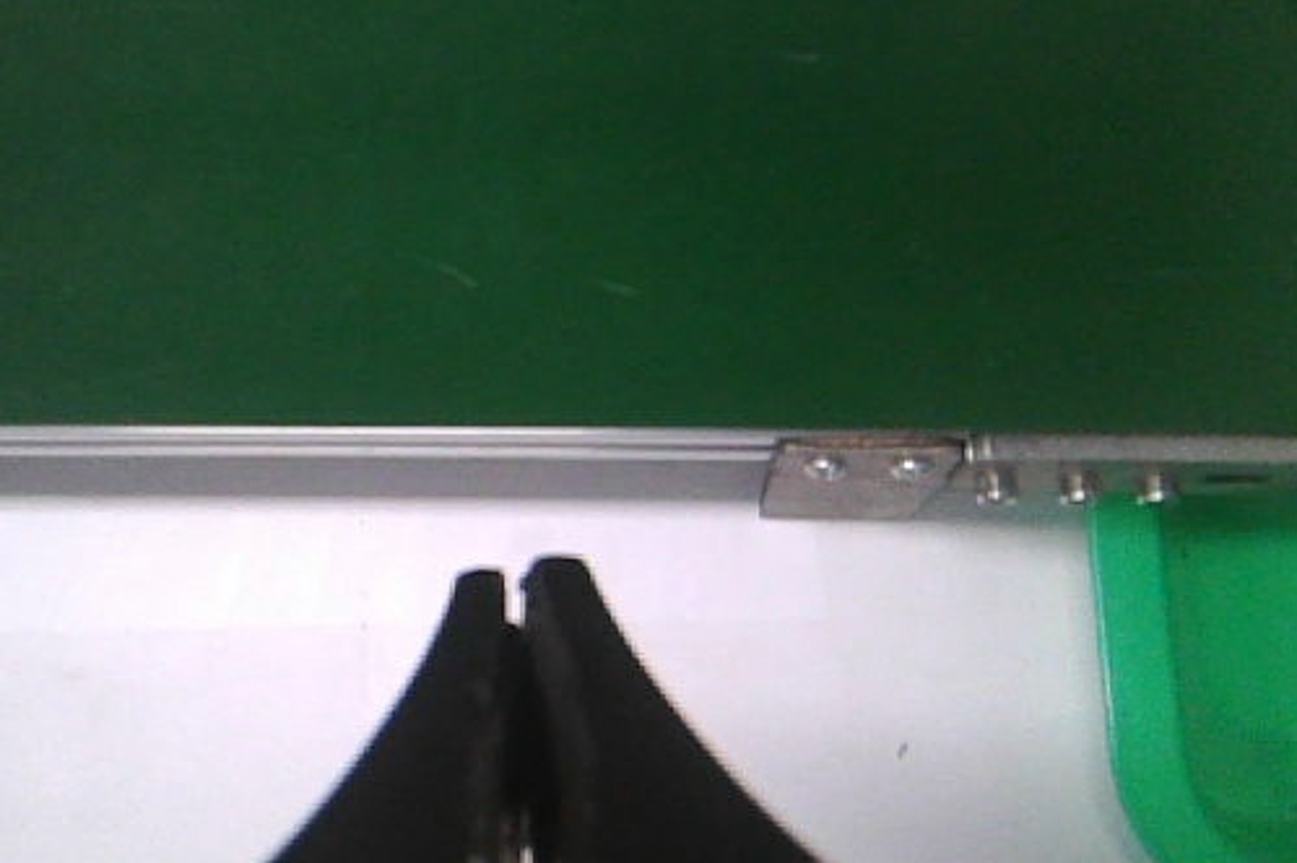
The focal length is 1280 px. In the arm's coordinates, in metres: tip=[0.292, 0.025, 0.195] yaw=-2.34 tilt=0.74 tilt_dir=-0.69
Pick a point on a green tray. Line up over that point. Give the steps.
Green tray: pixel (1233, 710)
Where the gripper would land: (591, 744)
Gap right in the image ~ 0.137 m
Gap up in the image ~ 0.008 m
Image right, in the arm's axes = (cos(yaw), sin(yaw)) = (cos(-2.34), sin(-2.34)) = (-0.696, -0.718)
Image up, in the arm's axes = (-sin(yaw), cos(yaw)) = (0.718, -0.696)
Move = gap right * image right + gap up * image up = 0.137 * (-0.696, -0.718) + 0.008 * (0.718, -0.696) = (-0.090, -0.104) m
Goal = tip + move = (0.292, 0.025) + (-0.090, -0.104) = (0.202, -0.079) m
Distance to move = sqrt((-0.090)**2 + (-0.104)**2) = 0.138 m
Lined up before the move (within 0.02 m)? 0.138 >= 0.02, so no
